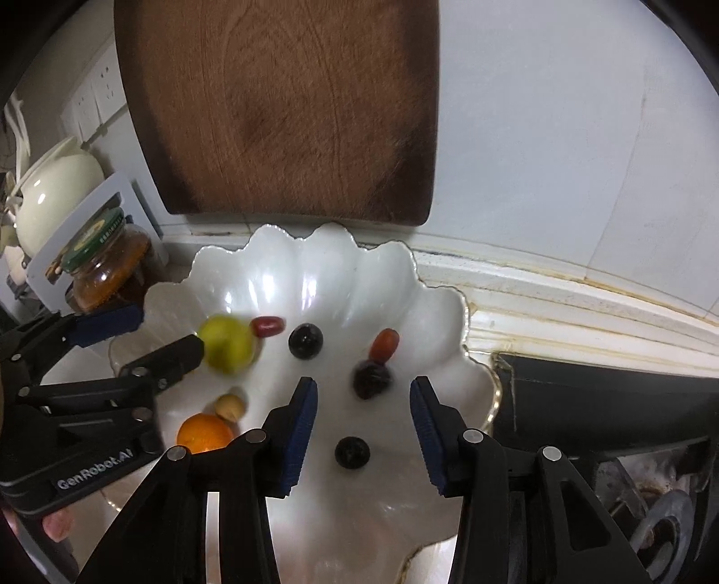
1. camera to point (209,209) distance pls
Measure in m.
0.215 m
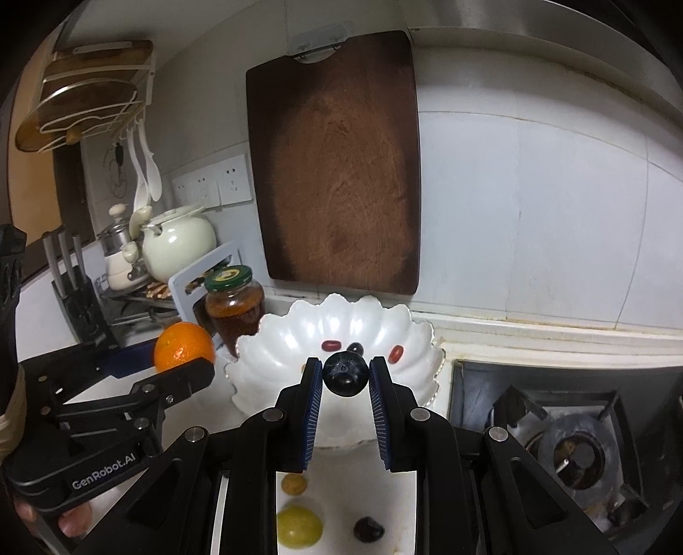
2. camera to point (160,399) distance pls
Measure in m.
0.093 m
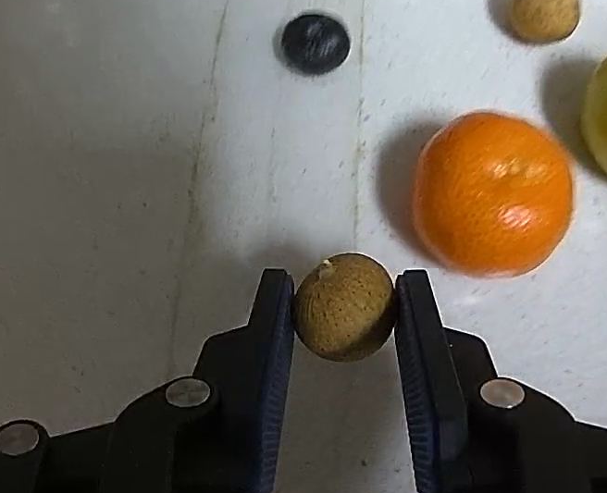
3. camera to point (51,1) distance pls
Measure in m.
0.192 m
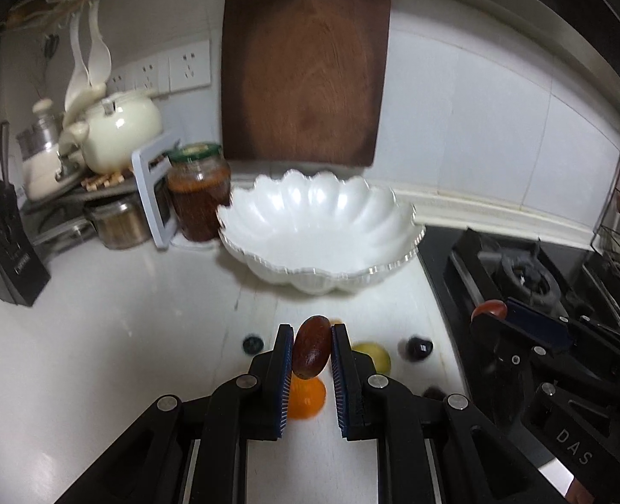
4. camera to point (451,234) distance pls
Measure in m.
0.446 m
